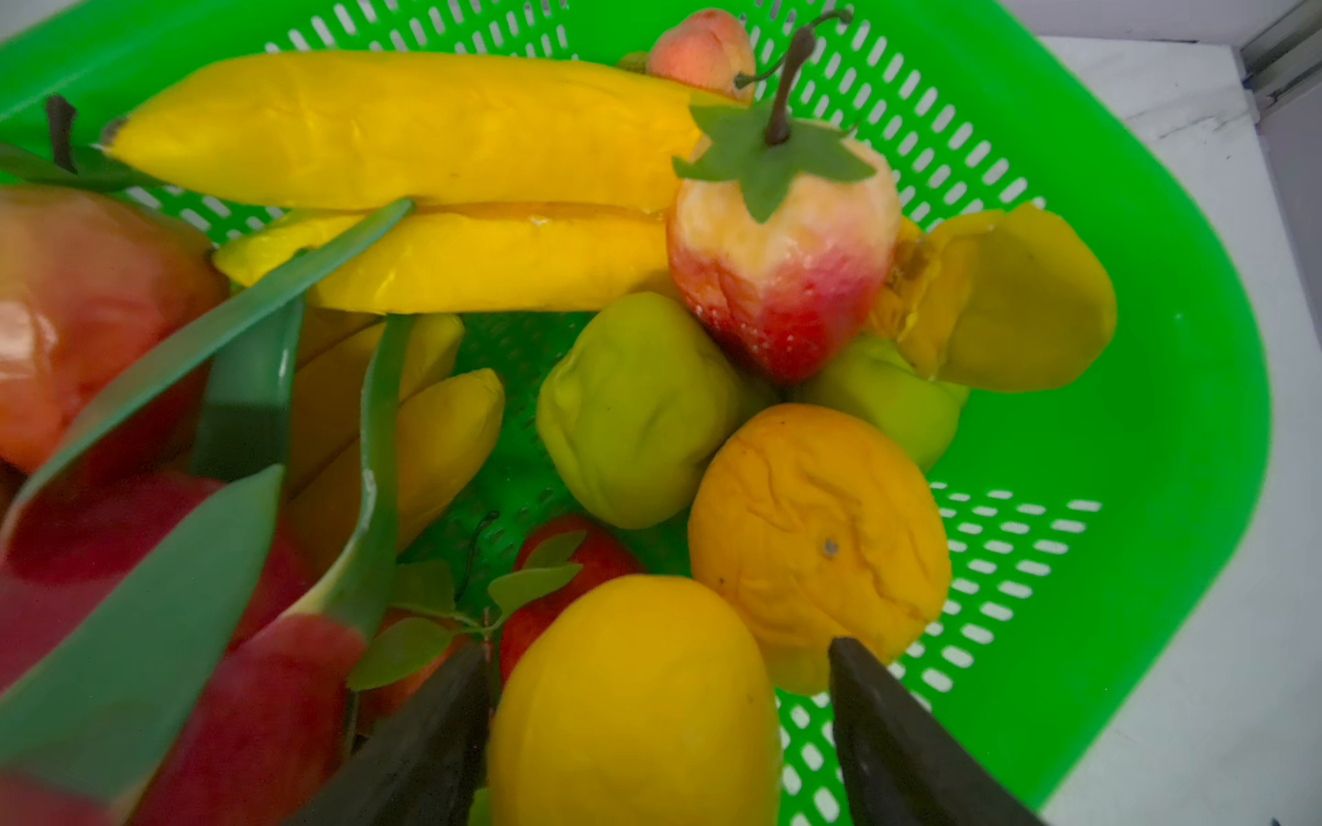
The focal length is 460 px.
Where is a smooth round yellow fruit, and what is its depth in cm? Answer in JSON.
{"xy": [631, 714], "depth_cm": 7.4}
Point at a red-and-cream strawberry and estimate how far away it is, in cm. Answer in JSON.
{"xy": [786, 271], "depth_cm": 10.0}
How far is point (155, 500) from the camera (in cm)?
9.8
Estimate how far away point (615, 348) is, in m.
0.130
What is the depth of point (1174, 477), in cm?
10.8
